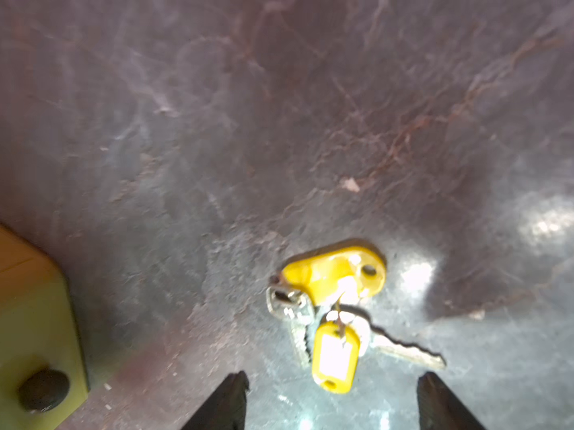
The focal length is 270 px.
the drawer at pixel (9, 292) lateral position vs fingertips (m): left: 0.202
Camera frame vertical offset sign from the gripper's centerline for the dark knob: down
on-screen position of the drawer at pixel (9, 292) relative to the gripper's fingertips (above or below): above
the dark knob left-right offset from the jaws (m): left: 0.220
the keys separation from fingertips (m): 0.031
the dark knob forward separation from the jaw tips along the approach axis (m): 0.072
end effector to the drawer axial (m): 0.073
